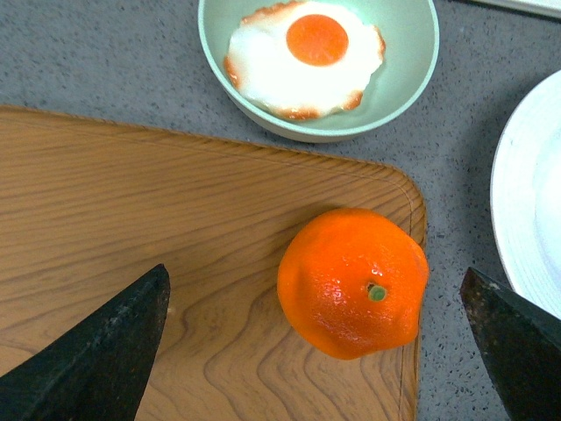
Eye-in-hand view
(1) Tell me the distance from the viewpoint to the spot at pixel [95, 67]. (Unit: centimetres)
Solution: 23.0
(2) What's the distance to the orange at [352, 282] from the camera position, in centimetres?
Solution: 15.3
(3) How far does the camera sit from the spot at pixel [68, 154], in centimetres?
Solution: 20.5
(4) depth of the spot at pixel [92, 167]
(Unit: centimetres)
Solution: 20.5
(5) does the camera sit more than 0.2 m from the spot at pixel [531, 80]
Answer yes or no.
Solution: Yes
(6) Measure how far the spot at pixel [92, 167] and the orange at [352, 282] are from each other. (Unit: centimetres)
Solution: 16.2
